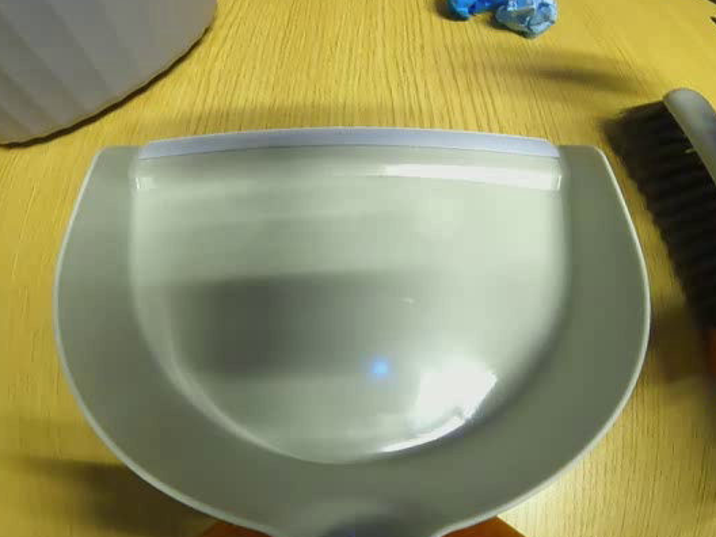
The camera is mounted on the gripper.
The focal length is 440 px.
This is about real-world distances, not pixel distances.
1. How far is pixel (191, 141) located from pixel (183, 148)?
around 0.004m
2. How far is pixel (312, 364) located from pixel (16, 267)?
around 0.159m
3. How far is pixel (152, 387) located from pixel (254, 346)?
around 0.040m
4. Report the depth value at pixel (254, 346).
around 0.148m
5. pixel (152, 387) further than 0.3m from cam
no
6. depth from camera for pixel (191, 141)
around 0.158m
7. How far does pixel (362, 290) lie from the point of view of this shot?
around 0.153m
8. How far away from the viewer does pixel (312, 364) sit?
around 0.146m
